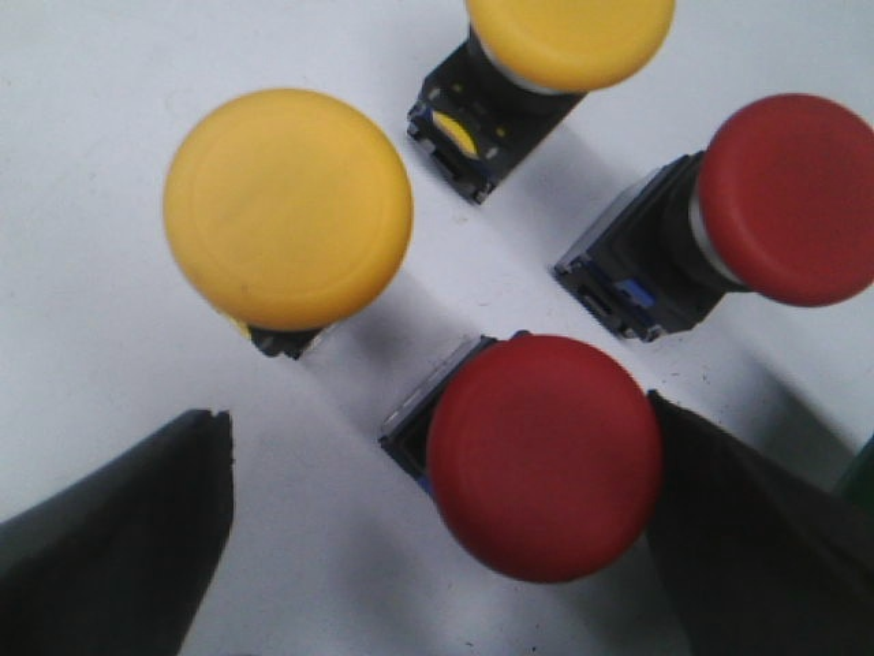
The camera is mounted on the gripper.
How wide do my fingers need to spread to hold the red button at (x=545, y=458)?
3.8 centimeters

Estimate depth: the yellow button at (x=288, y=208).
10.2 centimeters

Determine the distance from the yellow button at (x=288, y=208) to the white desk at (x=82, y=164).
9.9 centimeters

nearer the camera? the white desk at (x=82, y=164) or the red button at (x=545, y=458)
the red button

